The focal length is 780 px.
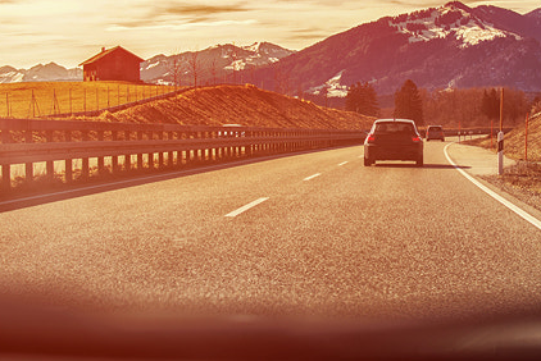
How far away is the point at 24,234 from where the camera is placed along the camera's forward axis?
29.2 ft

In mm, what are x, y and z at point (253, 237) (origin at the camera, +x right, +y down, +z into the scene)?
(-160, 589, 8495)

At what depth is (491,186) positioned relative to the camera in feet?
52.5

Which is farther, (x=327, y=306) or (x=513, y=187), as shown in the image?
(x=513, y=187)

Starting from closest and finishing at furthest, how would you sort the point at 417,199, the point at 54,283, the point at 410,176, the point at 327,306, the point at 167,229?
the point at 327,306 → the point at 54,283 → the point at 167,229 → the point at 417,199 → the point at 410,176

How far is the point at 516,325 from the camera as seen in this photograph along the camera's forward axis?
14.3 feet

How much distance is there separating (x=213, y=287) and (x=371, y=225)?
13.0ft

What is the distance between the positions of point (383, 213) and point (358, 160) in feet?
52.7

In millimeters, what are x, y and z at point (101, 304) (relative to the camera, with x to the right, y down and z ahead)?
(-1029, 756, 5237)

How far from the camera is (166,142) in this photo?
873 inches

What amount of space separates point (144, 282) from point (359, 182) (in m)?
10.7

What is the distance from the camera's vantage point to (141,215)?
10.6 meters

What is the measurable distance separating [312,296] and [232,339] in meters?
1.45

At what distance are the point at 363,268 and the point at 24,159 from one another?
32.3 feet

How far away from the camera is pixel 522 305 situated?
196 inches

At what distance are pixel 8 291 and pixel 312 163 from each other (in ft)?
65.2

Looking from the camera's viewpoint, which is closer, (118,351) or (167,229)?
(118,351)

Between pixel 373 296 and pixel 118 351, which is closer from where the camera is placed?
pixel 118 351

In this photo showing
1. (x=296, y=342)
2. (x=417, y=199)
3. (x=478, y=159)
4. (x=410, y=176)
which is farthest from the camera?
(x=478, y=159)

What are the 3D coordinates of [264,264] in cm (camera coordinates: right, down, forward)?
(-3, 70, 685)

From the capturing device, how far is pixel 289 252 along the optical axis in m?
7.47

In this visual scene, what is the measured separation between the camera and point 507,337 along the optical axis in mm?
4063

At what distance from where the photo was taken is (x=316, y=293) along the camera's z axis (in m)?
5.55
